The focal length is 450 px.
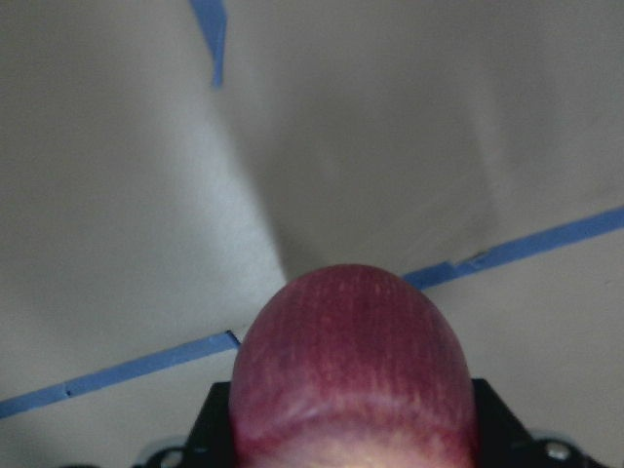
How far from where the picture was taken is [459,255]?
184 mm

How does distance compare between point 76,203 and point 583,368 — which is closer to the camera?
point 76,203

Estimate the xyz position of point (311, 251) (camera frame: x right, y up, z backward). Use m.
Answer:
(-0.001, -0.007, -0.184)

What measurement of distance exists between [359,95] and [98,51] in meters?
0.09

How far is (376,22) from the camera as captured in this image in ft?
0.48

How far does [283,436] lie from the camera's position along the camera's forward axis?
0.395 ft

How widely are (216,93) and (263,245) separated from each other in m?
0.06

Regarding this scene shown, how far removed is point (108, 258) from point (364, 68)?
0.411ft

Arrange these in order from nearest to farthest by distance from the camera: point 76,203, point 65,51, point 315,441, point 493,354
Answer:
point 315,441, point 65,51, point 76,203, point 493,354

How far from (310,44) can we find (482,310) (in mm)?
130

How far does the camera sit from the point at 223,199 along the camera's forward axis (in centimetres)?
17.4

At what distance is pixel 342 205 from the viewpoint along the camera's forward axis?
0.17 meters

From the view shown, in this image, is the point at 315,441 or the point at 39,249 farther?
the point at 39,249

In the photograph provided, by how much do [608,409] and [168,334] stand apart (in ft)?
0.71

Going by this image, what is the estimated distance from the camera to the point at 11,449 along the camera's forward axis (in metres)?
0.24

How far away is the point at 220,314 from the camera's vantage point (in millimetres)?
198

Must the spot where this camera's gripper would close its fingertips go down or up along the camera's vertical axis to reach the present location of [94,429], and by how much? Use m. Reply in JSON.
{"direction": "down", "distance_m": 0.043}

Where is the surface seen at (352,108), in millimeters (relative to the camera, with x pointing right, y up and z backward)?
(13, 44, -158)

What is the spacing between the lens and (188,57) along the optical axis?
0.495 feet

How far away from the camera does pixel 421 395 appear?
0.12 metres

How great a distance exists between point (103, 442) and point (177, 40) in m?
0.20

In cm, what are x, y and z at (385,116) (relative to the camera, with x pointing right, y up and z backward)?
(2.5, 4.1, -15.9)

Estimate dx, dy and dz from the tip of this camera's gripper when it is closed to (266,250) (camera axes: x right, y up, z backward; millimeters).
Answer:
(-31, 51, -24)

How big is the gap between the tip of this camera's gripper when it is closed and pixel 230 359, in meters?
0.07

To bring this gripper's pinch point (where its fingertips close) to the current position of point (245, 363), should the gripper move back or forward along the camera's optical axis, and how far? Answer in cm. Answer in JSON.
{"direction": "back", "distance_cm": 2.0}

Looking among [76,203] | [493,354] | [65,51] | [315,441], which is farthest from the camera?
[493,354]

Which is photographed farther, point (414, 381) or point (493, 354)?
point (493, 354)
